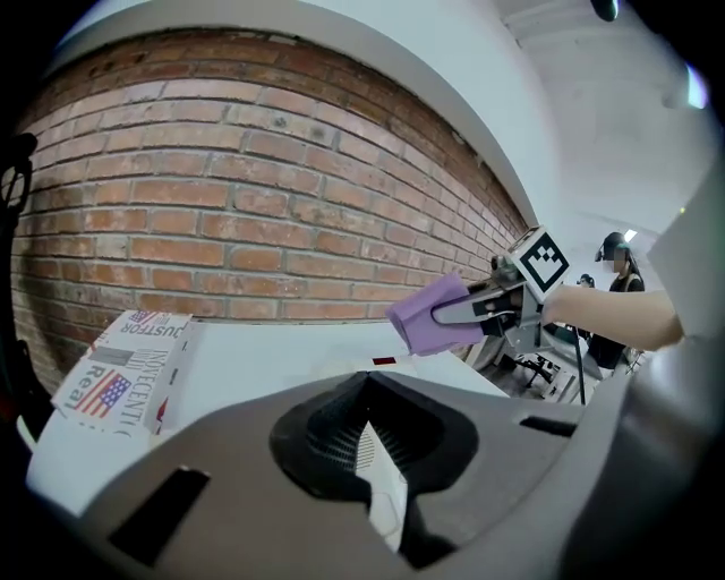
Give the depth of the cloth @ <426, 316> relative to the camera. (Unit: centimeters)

The cloth @ <426, 316> sits about 24.7 centimeters away.

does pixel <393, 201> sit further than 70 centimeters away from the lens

no

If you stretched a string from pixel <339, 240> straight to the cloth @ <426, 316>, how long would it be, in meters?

It's about 0.272 meters.

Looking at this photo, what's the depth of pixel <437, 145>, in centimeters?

Close to 43.3 centimeters.

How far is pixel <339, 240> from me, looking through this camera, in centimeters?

Maybe 40.4 centimeters.

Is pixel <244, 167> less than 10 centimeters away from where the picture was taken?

no

